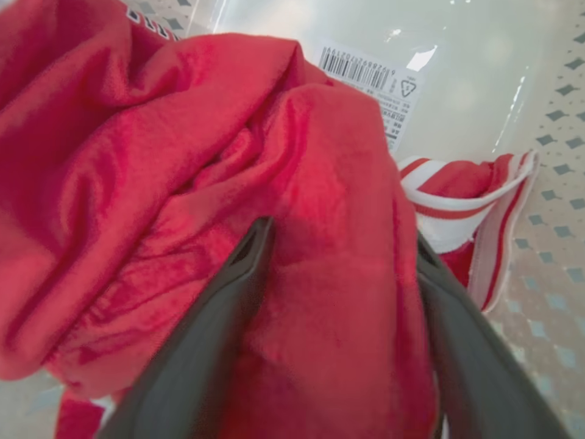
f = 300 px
- What's the camera's distance to the label sticker at (371, 82)?
- 16.4 cm
- Is the point at (510, 81) nearer to the point the photo was taken from than the point at (134, 207)?
- No
- please estimate depth for the red clothing at (179, 153)
- 10.5 cm
- Please tell me the depth of the point at (496, 142) as seen from the camera.
- 15.6 cm
- If you measured from the camera, how much farther would the point at (479, 160) be than the point at (556, 181)?
- 3.7 cm
- Let me know the depth of the point at (135, 167).
- 10.6 cm
- depth of the point at (120, 230)
- 10.5 cm
- How much is the distance from the point at (134, 207) to the label sticker at (371, 82)?
- 13.6 cm
